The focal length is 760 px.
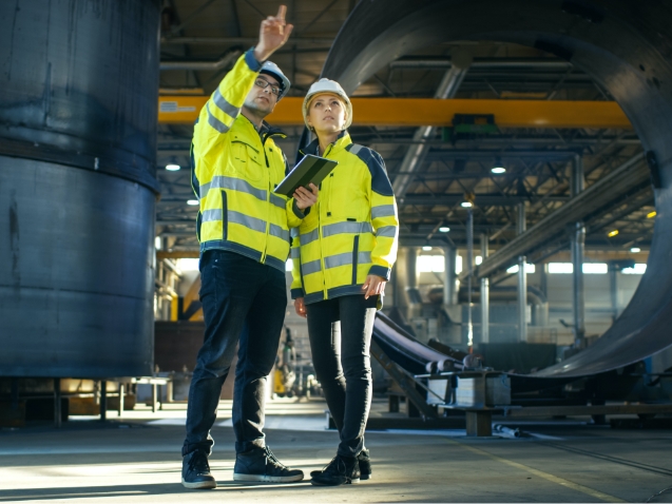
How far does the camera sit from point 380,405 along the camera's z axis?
1173 cm

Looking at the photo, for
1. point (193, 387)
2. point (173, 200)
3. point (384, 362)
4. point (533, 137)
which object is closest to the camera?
point (193, 387)

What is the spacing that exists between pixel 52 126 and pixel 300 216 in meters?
3.70

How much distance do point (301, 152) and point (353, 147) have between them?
1.32ft

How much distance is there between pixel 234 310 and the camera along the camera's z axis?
267 cm

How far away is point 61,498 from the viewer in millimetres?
2262

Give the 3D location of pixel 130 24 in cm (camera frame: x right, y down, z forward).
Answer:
(-180, -199, 659)

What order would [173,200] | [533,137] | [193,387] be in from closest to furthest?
[193,387] < [533,137] < [173,200]

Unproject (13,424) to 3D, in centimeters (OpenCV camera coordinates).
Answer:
(-264, 141, 614)

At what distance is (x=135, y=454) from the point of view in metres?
3.80

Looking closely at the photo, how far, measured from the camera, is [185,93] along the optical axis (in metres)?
14.0

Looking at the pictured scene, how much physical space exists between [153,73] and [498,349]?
1563cm

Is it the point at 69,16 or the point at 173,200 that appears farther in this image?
the point at 173,200

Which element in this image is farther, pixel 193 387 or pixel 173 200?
pixel 173 200

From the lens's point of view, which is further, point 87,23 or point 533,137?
point 533,137

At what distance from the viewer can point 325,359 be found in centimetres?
290

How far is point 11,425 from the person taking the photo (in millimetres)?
6150

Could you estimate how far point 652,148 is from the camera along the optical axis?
6.67 m

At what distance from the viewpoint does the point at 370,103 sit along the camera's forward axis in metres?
12.5

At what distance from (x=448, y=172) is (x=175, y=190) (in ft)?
26.3

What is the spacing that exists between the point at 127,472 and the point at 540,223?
1846 cm

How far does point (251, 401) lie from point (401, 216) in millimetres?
24846

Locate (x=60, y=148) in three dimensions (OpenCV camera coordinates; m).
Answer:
(-2.16, -0.82, 5.91)
